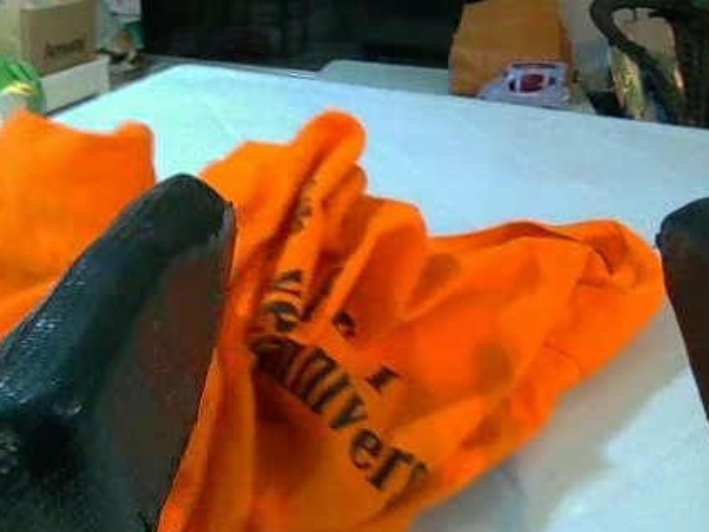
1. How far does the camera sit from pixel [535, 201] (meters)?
Pixel [535, 201] has a depth from the camera of 0.507 meters.
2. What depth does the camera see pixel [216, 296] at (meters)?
Pixel [216, 296] lies at roughly 0.096 meters from the camera.
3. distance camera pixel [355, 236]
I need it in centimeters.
From where the picture was taken, pixel [355, 236] is about 23.2 centimeters away.
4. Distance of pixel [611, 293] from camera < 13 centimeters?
No
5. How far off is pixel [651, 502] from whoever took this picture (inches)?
Relative to the camera, pixel [651, 502] sits at a depth of 10.2 inches.
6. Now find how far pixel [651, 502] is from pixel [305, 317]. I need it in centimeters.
The estimated distance from pixel [651, 502] to pixel [305, 317] is 15.5 centimeters.
